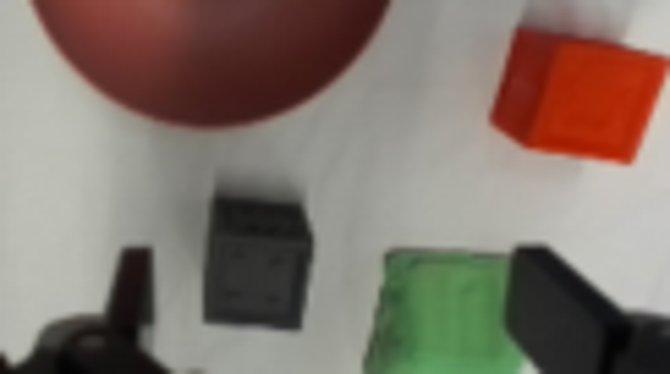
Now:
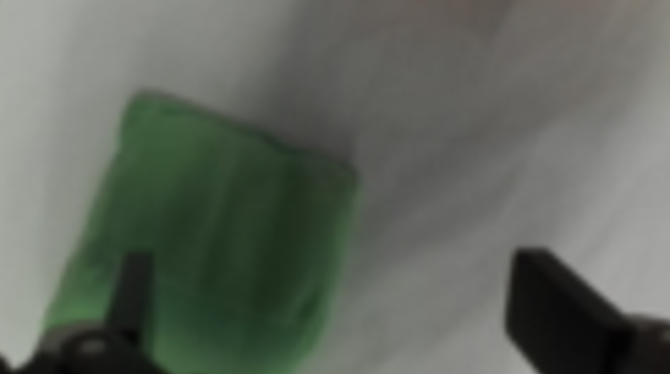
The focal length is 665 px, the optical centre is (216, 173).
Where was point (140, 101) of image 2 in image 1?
[392, 254]
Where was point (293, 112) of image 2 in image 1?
[473, 239]
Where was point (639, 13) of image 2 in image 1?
[663, 138]
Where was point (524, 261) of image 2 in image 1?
on the gripper
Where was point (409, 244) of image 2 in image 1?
hidden
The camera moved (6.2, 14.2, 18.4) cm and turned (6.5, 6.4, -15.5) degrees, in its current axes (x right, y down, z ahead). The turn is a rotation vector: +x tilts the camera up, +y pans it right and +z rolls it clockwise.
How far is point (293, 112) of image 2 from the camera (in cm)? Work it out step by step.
In image 1: (473, 239)
Lens distortion: small
With the camera's turn undone = (473, 239) rotated by (-6.5, -6.4, 15.5) degrees = (360, 368)
Parallax in y = 368 - 112 = 256 px
Pixels from centre = 368 - 173 = 195 px
Depth = (focal length × move down - pixels from centre × move ahead) / parallax = (665 × 14.2 - 195 × 18.4) / 256 = (9443 - 3588) / 256 = 5855 / 256 = 22.9 cm
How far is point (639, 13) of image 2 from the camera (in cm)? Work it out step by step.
In image 1: (663, 138)
Lens distortion: small
With the camera's turn undone = (663, 138) rotated by (-6.5, -6.4, 15.5) degrees = (551, 317)
Parallax in y = 317 - 13 = 304 px
Pixels from centre = 317 - 173 = 144 px
Depth = (focal length × move down - pixels from centre × move ahead) / parallax = (665 × 14.2 - 144 × 18.4) / 304 = (9443 - 2649.6) / 304 = 6793.4 / 304 = 22.3 cm
